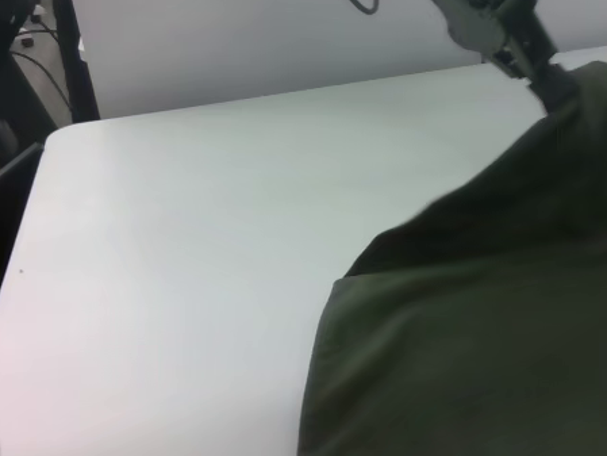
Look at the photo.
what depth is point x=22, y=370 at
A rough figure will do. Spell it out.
Four hundred seventy-five millimetres

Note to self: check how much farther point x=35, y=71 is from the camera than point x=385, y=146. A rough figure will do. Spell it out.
One thousand one hundred forty-nine millimetres

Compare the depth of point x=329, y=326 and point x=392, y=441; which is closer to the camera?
Point x=392, y=441

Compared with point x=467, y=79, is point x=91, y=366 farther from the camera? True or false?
False

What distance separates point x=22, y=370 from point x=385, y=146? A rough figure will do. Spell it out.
Three hundred thirty-three millimetres

